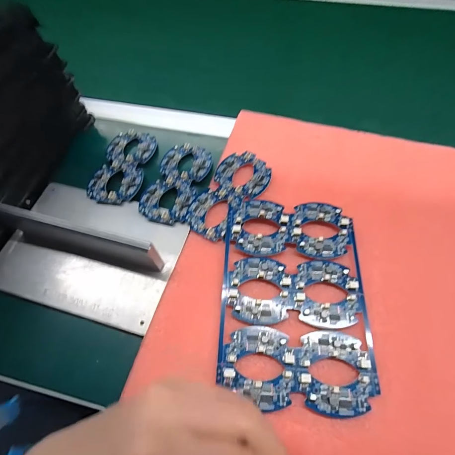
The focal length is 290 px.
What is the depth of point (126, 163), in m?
0.377
